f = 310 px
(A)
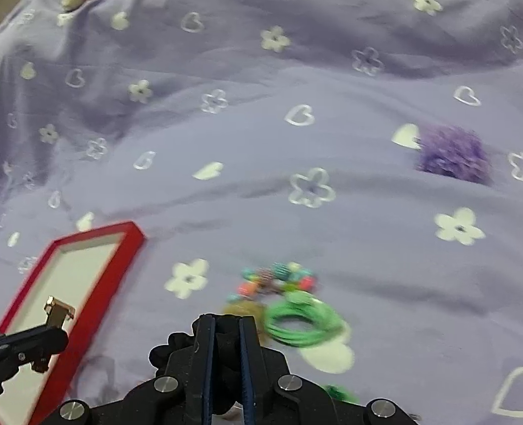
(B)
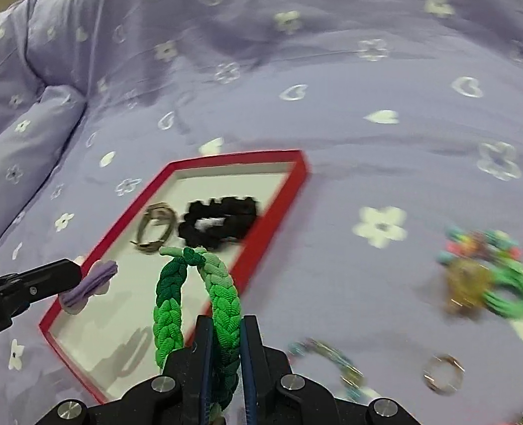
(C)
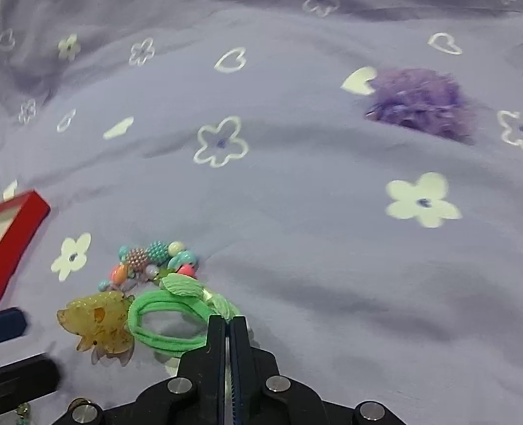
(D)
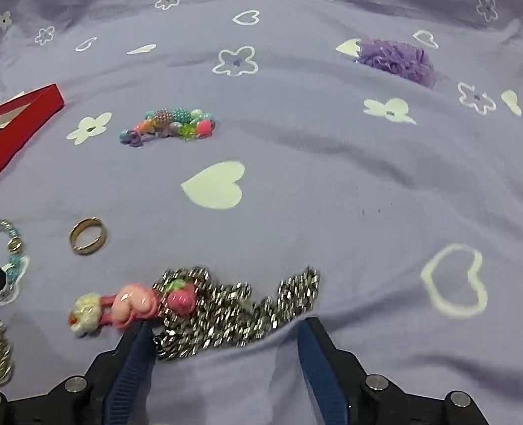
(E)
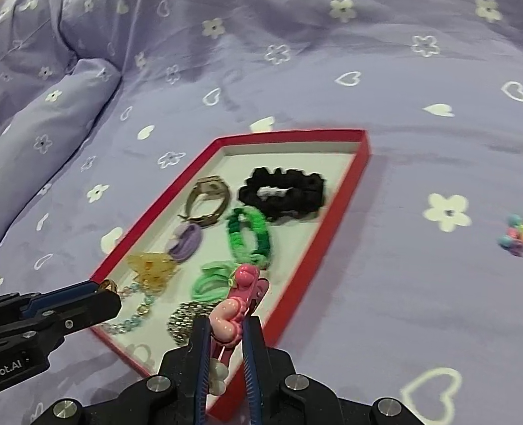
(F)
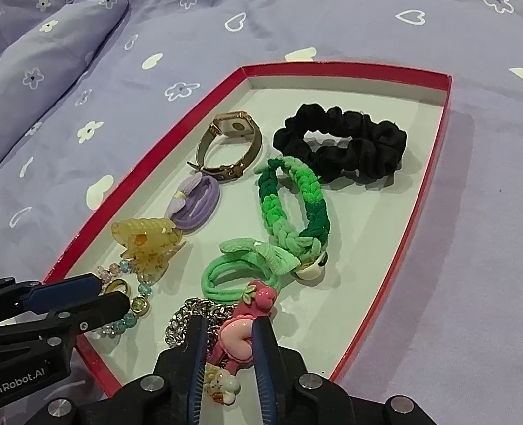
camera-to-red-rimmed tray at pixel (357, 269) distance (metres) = 0.148
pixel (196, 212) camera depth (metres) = 0.207
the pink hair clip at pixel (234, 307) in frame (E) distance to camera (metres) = 0.124
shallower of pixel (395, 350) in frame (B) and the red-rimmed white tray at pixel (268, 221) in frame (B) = pixel (395, 350) in frame (B)
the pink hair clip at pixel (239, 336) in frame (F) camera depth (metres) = 0.127
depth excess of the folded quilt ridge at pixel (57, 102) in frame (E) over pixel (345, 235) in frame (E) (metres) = 0.345
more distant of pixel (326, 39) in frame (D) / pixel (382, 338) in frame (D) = pixel (326, 39) in frame (D)
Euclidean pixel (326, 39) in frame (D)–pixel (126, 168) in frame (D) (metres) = 0.271
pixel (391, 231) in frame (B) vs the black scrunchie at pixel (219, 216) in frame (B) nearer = pixel (391, 231) in frame (B)
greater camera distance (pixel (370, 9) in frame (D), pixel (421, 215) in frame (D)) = pixel (370, 9) in frame (D)
